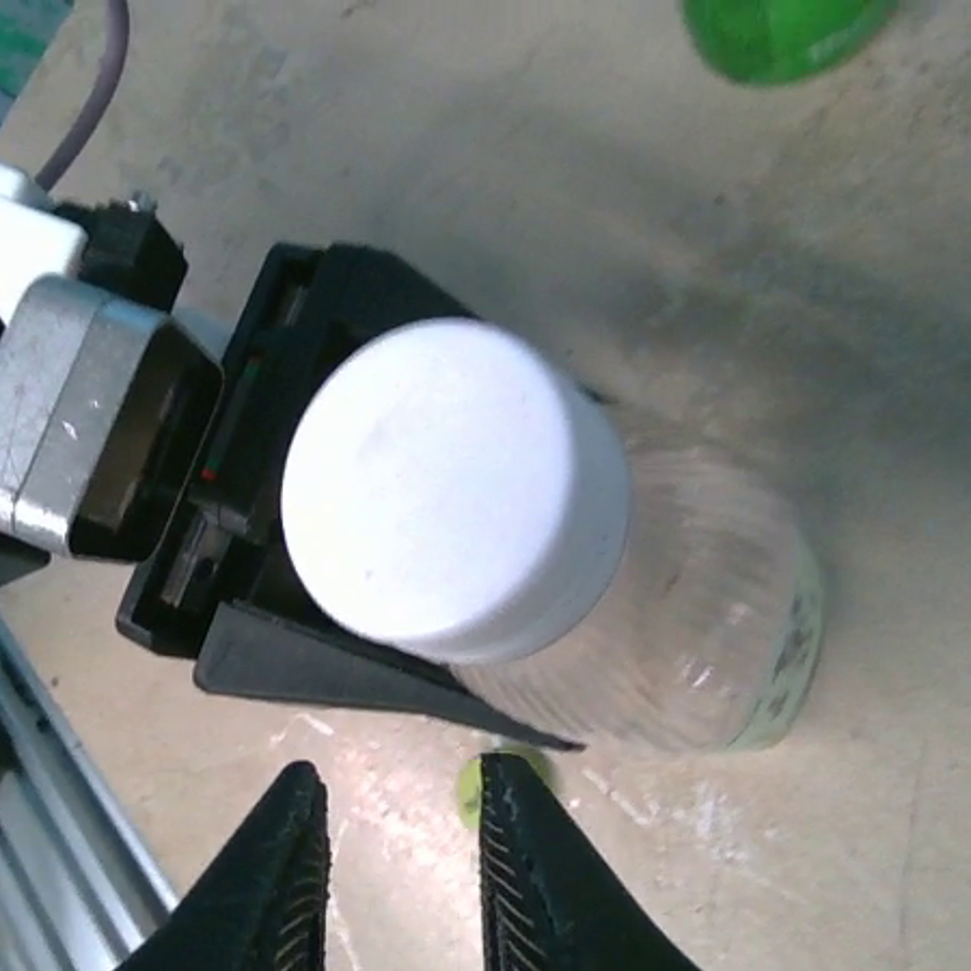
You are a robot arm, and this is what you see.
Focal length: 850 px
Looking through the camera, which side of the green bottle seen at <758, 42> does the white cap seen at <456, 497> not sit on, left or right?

Right.

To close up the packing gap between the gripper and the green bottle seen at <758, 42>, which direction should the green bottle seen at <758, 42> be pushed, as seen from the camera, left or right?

Left.

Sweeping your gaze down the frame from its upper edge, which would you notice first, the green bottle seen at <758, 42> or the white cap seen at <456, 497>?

The green bottle.

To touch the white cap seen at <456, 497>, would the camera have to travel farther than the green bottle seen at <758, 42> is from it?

No.

